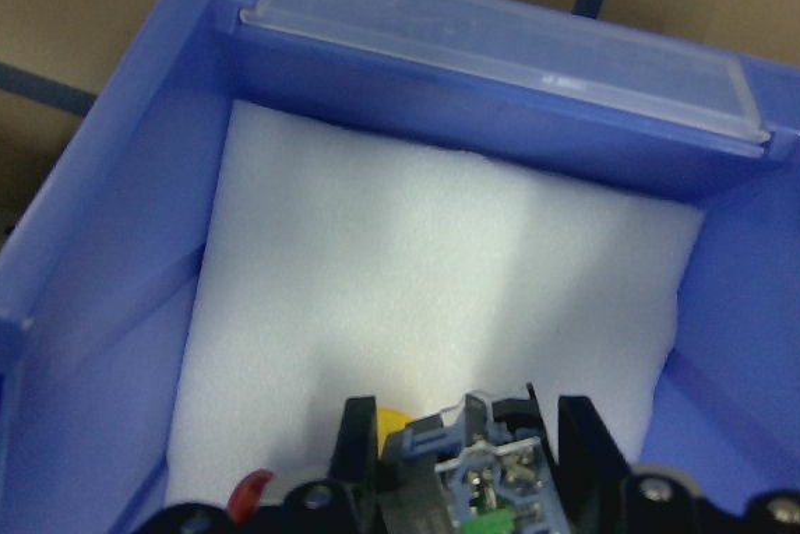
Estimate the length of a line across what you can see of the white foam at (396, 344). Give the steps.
True size ≈ 17.2 cm
Opposite edges: (196, 300), (651, 402)
Size in pixels = √((651 − 196)² + (402 − 300)²) = 466 px
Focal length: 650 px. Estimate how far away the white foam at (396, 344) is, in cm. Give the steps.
Distance from the camera = focal length × true size / size in pixels = 650 × 17.2 / 466 = 24.0 cm
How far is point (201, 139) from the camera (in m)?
0.200
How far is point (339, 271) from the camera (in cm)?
23.2
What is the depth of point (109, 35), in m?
0.248
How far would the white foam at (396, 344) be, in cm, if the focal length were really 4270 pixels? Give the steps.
Distance from the camera = focal length × true size / size in pixels = 4270 × 17.2 / 466 = 157.6 cm
